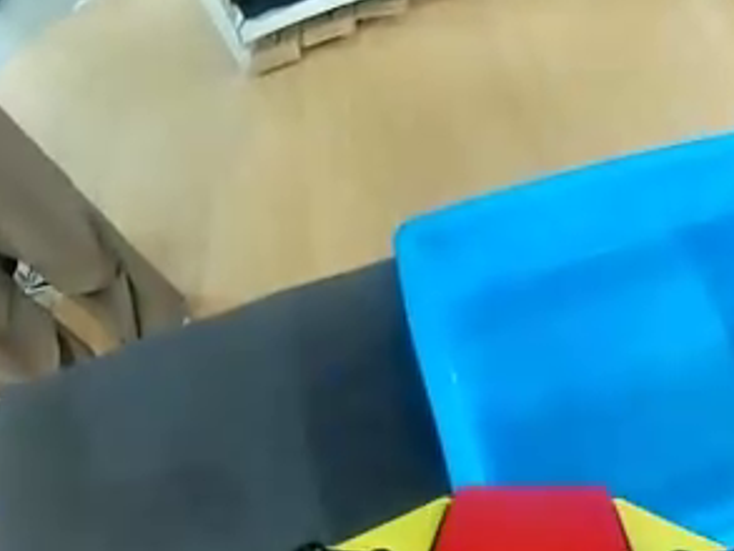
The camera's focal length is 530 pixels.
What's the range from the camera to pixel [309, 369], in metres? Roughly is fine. 0.30 m
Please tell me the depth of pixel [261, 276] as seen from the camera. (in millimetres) 1261 mm
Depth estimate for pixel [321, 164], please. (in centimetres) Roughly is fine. 134 cm
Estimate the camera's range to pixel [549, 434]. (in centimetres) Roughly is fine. 23 cm
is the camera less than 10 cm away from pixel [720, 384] No
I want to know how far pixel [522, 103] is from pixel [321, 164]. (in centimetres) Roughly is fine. 53 cm
